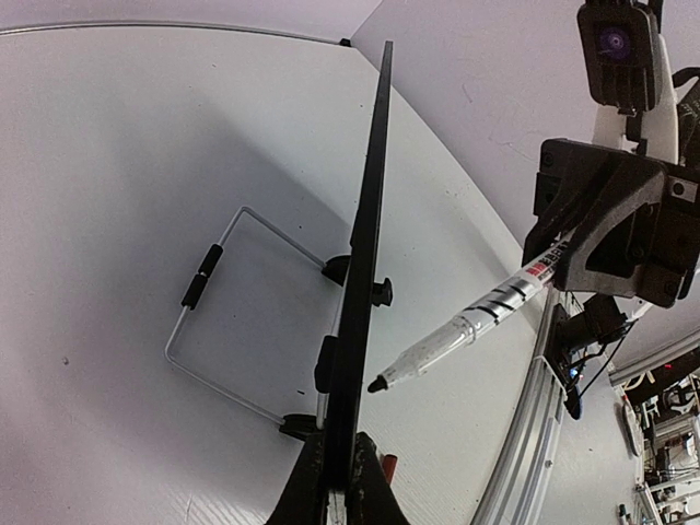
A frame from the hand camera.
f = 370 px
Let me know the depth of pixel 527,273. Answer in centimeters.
11.1 centimeters.
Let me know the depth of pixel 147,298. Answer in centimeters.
24.0 centimeters.
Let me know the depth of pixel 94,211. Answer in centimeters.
24.3 centimeters.
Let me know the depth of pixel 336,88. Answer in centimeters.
60.2 centimeters.
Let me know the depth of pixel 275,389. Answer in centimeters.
26.4 centimeters.
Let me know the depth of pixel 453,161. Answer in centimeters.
73.8 centimeters.
